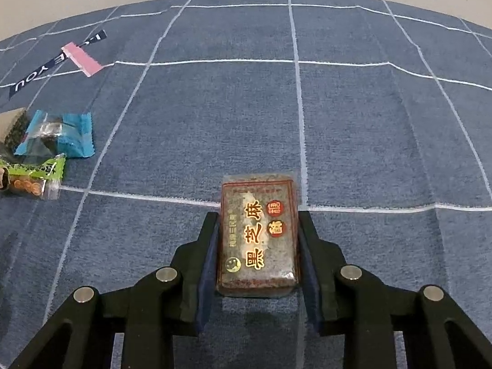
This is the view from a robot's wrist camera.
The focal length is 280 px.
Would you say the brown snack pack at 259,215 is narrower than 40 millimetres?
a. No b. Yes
b
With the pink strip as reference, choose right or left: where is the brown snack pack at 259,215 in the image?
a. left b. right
b
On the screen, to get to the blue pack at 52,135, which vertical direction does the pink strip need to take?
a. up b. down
b
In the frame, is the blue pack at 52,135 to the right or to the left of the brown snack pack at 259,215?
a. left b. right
a
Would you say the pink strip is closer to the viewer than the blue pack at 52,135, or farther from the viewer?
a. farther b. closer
a
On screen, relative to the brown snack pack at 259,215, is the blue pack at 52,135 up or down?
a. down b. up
b
